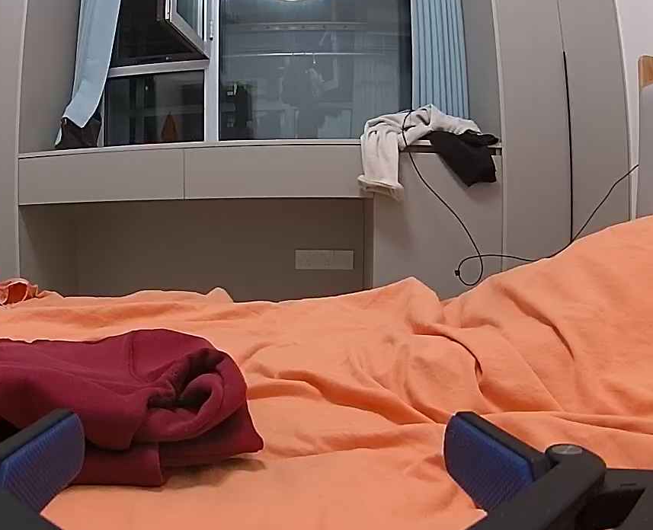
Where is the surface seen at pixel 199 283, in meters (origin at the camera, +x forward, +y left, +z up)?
(2.545, 0.578, -0.084)

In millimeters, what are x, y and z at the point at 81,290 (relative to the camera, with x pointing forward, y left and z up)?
(2543, 1166, -118)

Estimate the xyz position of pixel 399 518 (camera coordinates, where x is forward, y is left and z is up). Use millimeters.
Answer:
(278, -41, -133)

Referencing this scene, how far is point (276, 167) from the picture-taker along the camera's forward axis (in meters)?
1.98

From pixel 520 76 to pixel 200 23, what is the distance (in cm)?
150.0

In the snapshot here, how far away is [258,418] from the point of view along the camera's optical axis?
427 mm

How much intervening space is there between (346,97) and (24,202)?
162.6cm

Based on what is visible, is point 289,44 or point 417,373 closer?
point 417,373

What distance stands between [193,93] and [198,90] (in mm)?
26

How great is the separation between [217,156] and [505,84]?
3.567ft

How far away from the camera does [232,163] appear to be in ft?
6.51

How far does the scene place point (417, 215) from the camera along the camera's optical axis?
77.35 inches

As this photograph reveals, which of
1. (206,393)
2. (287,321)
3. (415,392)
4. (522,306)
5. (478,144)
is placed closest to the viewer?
(206,393)

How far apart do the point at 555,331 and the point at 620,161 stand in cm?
174.9

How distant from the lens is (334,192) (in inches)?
78.19

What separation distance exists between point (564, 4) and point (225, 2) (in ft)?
5.55

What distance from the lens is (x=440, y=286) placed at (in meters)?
1.98

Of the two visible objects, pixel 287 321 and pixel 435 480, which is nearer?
pixel 435 480

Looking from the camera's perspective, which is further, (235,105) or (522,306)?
(235,105)

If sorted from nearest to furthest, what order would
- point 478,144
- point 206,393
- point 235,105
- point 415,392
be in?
1. point 206,393
2. point 415,392
3. point 478,144
4. point 235,105

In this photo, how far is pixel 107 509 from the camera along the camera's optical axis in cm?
25.8

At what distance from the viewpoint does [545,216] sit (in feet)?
6.46

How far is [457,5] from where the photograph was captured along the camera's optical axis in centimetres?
235.8
